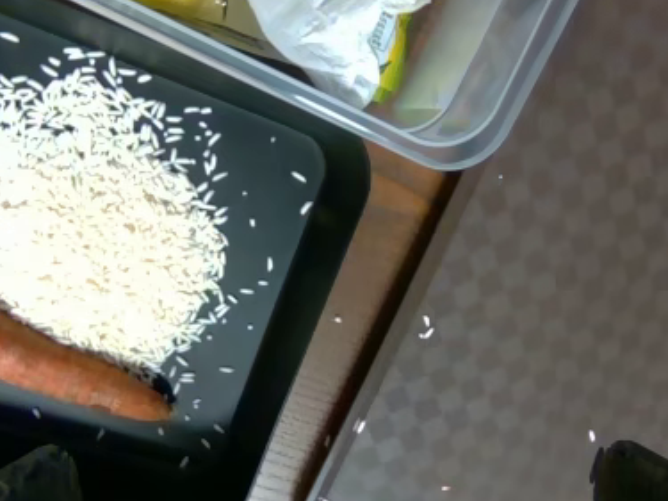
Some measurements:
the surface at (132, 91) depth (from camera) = 9 in.
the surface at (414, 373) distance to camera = 11 in.
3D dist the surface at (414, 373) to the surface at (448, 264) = 2 in.
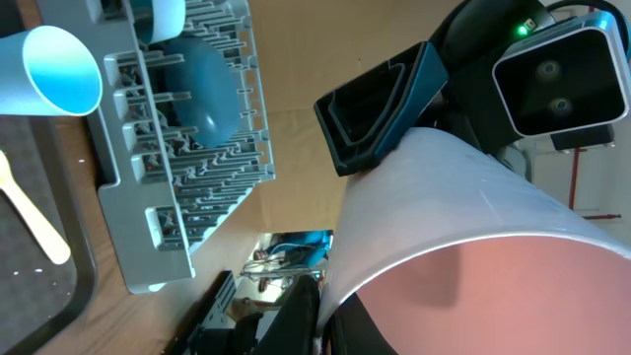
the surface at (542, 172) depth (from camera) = 124 in.
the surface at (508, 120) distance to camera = 6 in.
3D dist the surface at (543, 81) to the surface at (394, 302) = 5 in.
